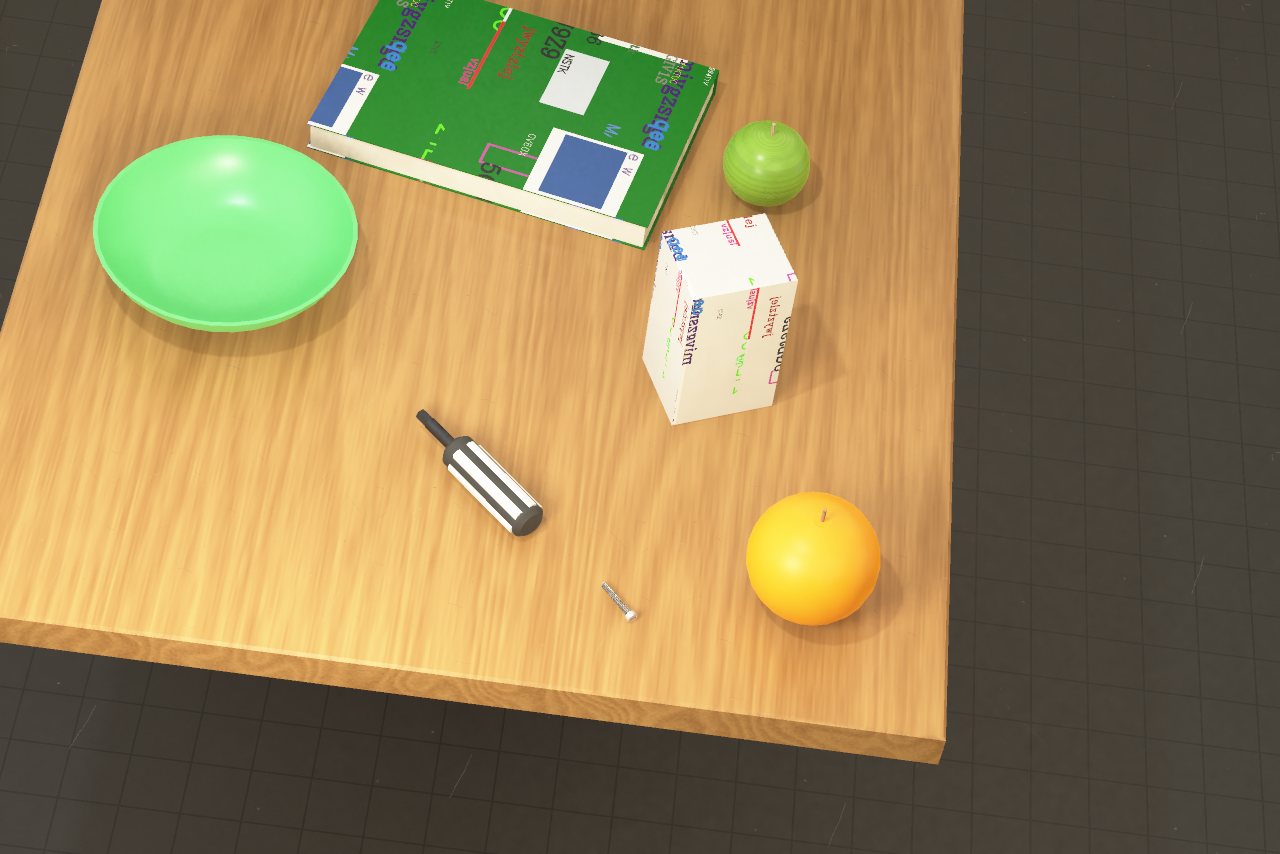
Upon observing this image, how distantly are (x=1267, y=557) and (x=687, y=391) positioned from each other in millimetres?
1074

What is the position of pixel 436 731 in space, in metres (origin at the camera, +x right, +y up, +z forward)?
(-0.178, -0.266, 2.594)

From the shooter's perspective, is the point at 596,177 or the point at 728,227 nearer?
the point at 728,227

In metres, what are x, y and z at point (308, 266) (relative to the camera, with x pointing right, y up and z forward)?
(-0.221, 0.107, 1.982)

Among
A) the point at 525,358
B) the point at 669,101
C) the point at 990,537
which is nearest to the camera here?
the point at 525,358

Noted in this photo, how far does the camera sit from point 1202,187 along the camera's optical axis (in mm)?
3130

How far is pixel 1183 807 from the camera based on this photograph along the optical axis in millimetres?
2622

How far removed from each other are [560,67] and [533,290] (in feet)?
0.646

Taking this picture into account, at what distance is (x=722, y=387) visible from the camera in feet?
6.306

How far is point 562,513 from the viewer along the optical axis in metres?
1.881

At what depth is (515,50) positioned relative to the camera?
2116 millimetres

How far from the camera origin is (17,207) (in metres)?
2.940

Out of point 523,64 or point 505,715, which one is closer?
point 523,64

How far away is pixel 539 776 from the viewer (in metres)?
2.575

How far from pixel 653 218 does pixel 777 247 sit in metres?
0.187

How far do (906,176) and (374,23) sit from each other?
39.5cm

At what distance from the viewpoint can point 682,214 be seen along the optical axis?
6.760 feet
